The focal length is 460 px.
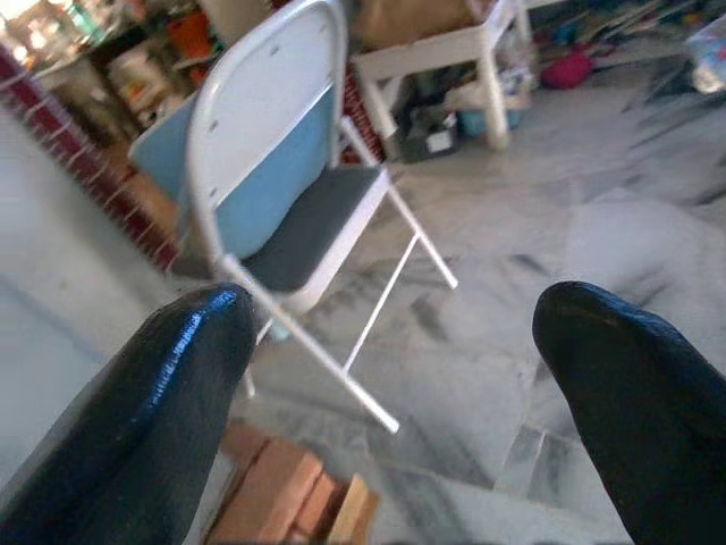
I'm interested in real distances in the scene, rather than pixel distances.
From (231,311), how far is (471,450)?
86.8 centimetres

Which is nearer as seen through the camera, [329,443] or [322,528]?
[322,528]

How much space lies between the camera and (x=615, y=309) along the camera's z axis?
0.081 m

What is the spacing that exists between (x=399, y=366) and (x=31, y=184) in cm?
83.2

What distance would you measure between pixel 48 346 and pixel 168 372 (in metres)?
0.577

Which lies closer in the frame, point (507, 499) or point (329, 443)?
point (507, 499)

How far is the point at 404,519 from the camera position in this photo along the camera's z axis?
0.820 meters

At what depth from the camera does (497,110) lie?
1.469 meters

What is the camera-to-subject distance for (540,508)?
2.480 ft

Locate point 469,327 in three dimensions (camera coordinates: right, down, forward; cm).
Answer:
(23.5, 12.8, 106.0)

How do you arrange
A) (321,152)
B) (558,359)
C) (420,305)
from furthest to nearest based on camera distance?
(420,305), (321,152), (558,359)

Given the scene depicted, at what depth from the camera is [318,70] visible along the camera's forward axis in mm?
799

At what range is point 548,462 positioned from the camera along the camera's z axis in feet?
2.621

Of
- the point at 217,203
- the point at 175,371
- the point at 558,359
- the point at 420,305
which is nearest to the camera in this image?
the point at 175,371

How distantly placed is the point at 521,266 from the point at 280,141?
671 millimetres

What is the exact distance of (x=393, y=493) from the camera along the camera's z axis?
85.9 cm

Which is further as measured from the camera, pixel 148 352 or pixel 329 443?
pixel 329 443

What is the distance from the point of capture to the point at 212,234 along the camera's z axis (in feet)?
2.276

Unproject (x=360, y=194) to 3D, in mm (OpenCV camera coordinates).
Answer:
(-12, -148, 894)

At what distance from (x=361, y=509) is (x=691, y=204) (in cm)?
98.9

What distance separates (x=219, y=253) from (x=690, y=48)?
1287mm

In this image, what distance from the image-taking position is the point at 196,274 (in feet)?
2.796

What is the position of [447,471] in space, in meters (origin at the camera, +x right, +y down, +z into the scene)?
(0.149, 0.368, 0.849)
